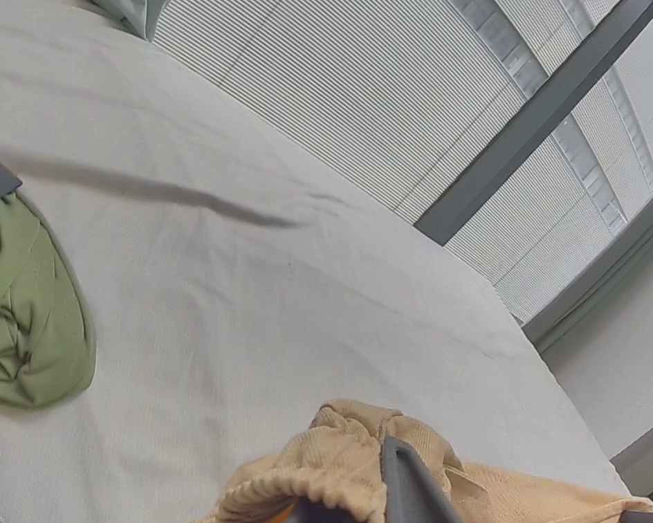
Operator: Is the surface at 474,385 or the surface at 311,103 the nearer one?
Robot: Checking the surface at 474,385 against the surface at 311,103, the one with less depth is the surface at 474,385.
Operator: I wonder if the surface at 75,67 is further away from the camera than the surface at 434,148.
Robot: no
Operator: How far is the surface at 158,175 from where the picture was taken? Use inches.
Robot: From the lens, the surface at 158,175 is about 16.7 inches away.
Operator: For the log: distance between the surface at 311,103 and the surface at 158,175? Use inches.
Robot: In the real scene, the surface at 311,103 and the surface at 158,175 are separated by 32.6 inches, point to point.
